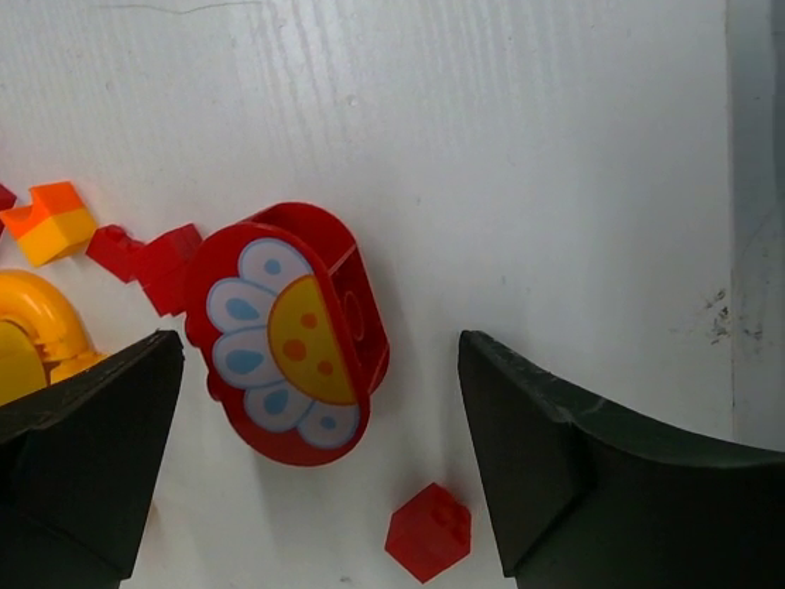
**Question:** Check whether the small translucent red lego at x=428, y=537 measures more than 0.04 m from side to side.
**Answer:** No

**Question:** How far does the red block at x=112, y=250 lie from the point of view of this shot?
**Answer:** 0.161 m

